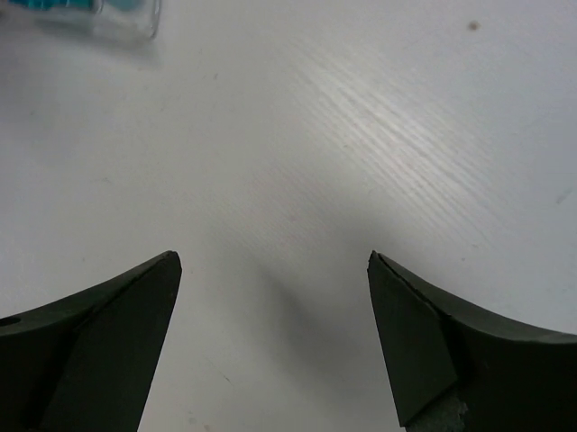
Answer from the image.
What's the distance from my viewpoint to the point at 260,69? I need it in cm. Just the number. 27.1
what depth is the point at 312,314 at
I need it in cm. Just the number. 27.8
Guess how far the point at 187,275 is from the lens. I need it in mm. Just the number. 302
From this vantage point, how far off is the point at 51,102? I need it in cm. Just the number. 32.1
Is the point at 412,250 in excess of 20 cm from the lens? yes
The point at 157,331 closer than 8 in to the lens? yes
